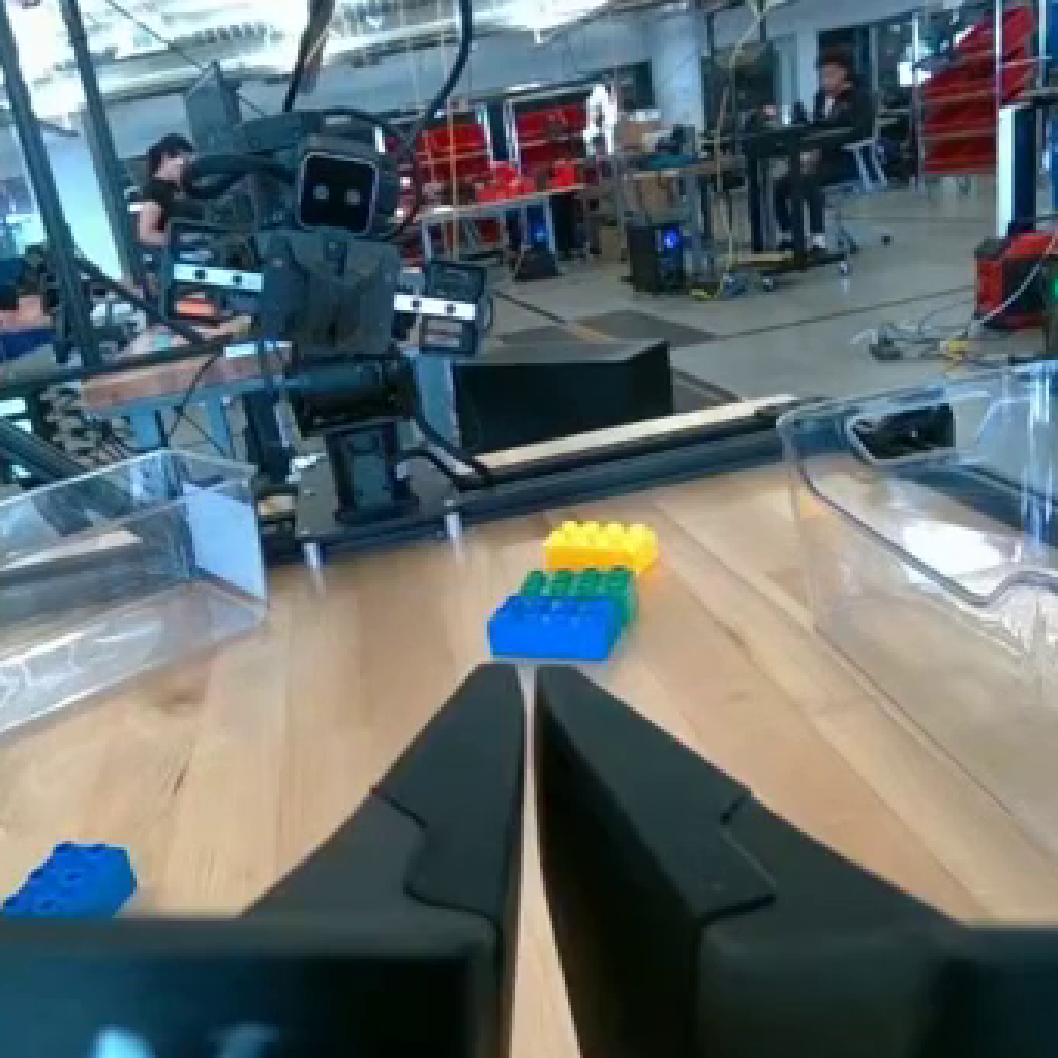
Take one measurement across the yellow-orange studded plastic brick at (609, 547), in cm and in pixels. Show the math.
Real size ≈ 6.9 cm
Endpoints: (544, 545), (656, 549)
Apparent size = √((656 − 544)² + (549 − 545)²) = 112 px
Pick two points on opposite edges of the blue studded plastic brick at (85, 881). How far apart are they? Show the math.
Real size ≈ 4.1 cm
Endpoints: (26, 881), (134, 881)
Apparent size = 134 − 26 = 108 px
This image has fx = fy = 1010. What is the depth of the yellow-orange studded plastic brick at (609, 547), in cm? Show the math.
Distance from the camera = focal length × real size ÷ apparent size = 1010 × 6.9 ÷ 112 = 62.2 cm
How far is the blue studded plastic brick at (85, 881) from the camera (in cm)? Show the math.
Distance from the camera = focal length × real size ÷ apparent size = 1010 × 4.1 ÷ 108 = 38.3 cm
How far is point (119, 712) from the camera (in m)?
0.573
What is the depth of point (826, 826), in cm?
37.0
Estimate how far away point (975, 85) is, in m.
4.830
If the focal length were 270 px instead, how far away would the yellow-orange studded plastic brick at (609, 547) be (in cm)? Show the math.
Distance from the camera = focal length × real size ÷ apparent size = 270 × 6.9 ÷ 112 = 16.6 cm
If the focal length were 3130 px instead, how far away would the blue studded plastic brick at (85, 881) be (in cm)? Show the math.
Distance from the camera = focal length × real size ÷ apparent size = 3130 × 4.1 ÷ 108 = 118.8 cm
